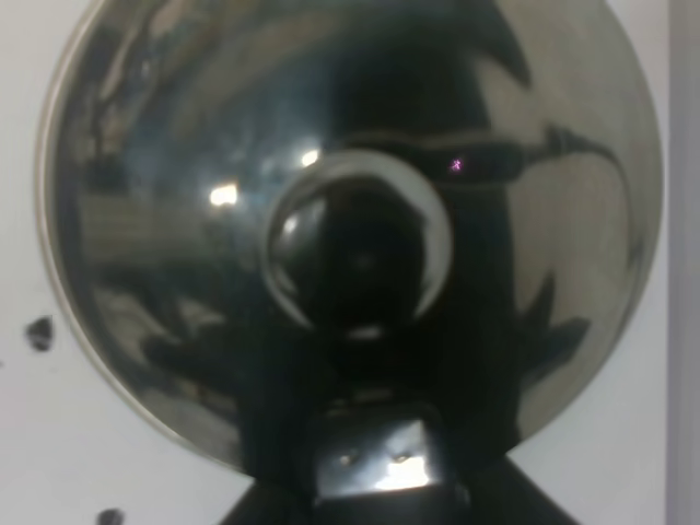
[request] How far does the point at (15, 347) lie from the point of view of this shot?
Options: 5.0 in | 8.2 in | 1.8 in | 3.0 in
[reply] 8.2 in
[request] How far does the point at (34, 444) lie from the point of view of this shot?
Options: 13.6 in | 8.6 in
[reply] 8.6 in
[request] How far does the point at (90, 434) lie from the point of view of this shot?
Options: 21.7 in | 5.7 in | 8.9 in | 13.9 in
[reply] 8.9 in
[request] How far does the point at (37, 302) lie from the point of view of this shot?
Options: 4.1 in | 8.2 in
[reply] 8.2 in
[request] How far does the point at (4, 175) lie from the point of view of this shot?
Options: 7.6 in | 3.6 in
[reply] 7.6 in
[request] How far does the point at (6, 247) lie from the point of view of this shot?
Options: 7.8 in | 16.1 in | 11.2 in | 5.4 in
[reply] 7.8 in
